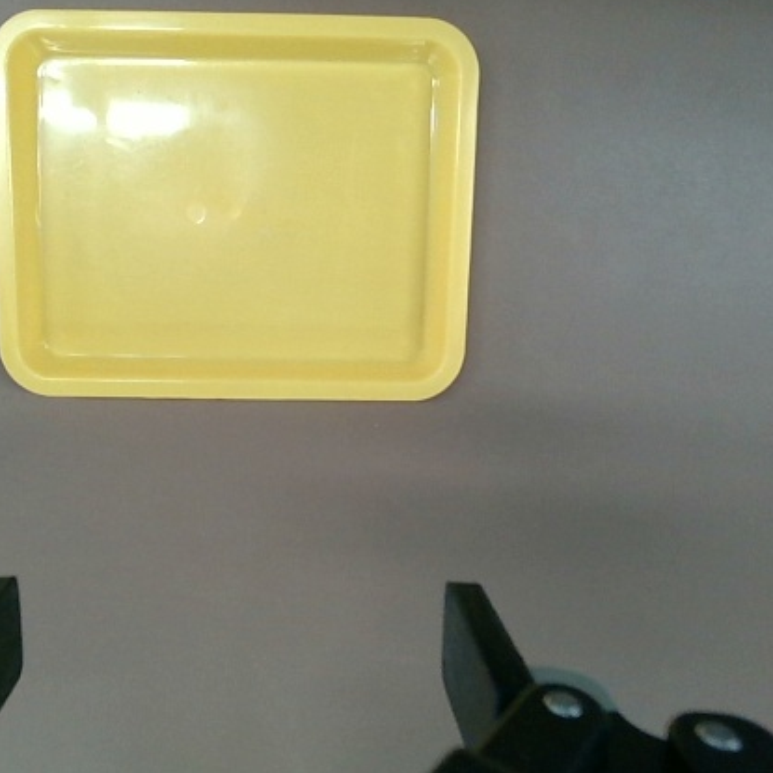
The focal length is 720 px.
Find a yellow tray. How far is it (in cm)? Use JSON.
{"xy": [237, 203], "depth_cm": 52.8}
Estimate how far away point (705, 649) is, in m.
0.583
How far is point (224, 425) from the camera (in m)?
0.552
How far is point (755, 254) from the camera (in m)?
0.537
